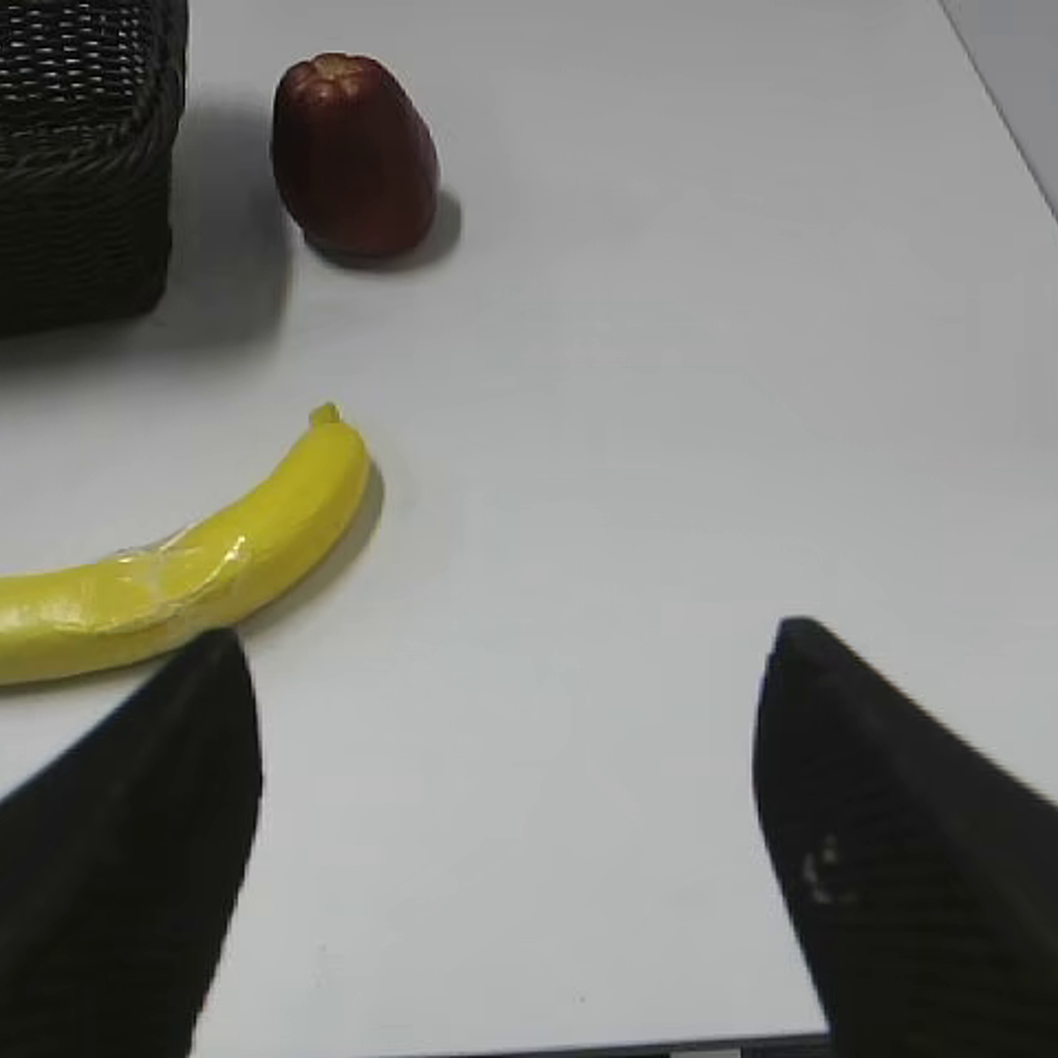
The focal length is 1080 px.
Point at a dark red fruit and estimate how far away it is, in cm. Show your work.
Position in the image: (353, 155)
Edge pixels: (355, 56), (355, 265)
Size in the image = 265 − 56 = 209 px
Real size ≈ 9.4 cm
Distance from the camera = focal length × real size ÷ size in the image = 1080 × 9.4 ÷ 209 = 48.6 cm
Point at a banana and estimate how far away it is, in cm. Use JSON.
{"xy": [122, 585], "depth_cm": 37.4}
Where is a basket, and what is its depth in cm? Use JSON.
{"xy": [16, 232], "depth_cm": 43.4}
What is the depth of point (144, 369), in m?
0.488
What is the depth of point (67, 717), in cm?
38.3
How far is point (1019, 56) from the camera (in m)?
0.549
